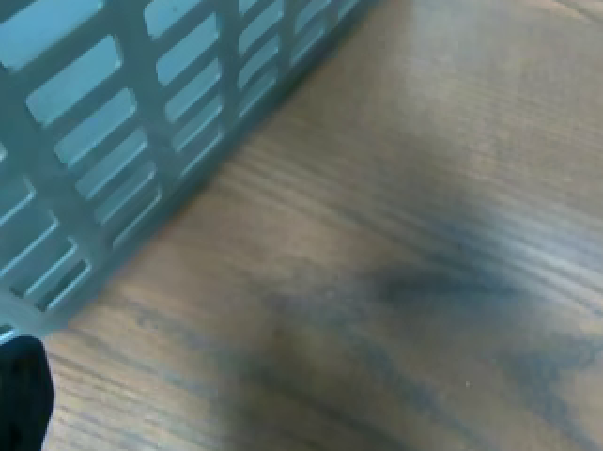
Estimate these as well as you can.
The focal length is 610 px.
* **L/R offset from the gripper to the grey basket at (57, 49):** 6.3 cm to the left
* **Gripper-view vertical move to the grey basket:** up
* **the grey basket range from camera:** 13.5 cm
